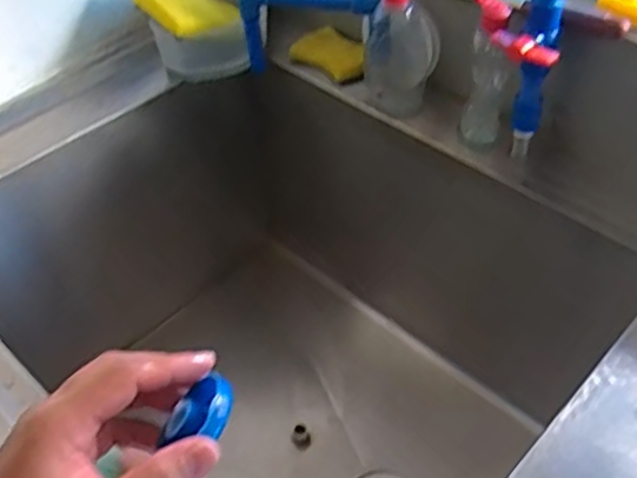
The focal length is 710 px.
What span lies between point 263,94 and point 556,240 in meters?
0.591

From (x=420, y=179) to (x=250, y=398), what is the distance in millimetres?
467

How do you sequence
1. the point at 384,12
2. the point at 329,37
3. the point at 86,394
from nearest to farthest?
the point at 86,394, the point at 384,12, the point at 329,37

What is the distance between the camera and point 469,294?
1.310 metres

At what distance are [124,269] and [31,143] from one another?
0.900 feet

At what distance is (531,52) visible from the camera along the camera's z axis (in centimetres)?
63.0

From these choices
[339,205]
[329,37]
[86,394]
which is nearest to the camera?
[86,394]

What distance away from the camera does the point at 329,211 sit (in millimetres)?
1224

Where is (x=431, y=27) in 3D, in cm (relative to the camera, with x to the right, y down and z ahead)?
(12.7, -23.7, 78.1)

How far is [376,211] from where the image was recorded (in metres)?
1.239

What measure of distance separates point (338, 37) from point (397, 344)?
1.462ft

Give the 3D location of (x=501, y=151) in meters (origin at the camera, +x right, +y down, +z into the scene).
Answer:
(0.199, -0.096, 0.760)

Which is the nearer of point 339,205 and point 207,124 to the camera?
point 207,124

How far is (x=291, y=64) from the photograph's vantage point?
90.6 centimetres

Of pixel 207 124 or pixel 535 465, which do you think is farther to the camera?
pixel 207 124

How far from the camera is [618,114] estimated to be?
0.756m

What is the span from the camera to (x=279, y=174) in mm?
1136

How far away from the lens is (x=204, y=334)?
1.060 meters

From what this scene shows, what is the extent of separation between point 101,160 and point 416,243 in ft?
1.986

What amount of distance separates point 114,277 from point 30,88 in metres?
0.299

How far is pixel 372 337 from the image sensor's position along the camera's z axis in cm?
105.0

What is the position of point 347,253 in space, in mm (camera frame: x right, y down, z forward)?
(54, 27, 1281)

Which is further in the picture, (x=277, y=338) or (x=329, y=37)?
(x=277, y=338)
